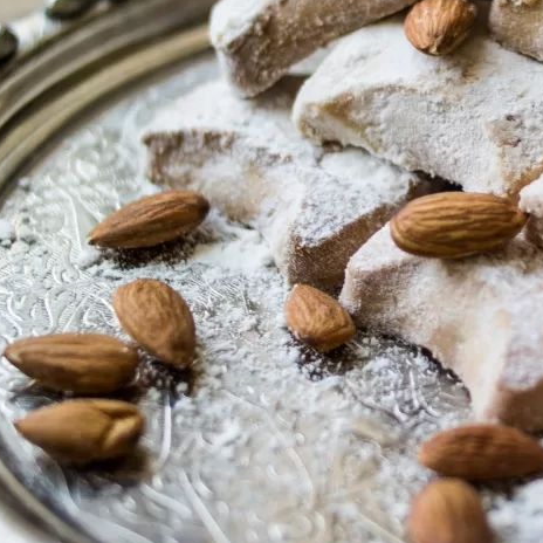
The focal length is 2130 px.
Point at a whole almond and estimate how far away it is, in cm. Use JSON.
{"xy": [75, 362], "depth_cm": 36.1}
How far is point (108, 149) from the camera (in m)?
0.43
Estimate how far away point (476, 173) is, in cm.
38.0
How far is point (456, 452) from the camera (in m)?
0.34
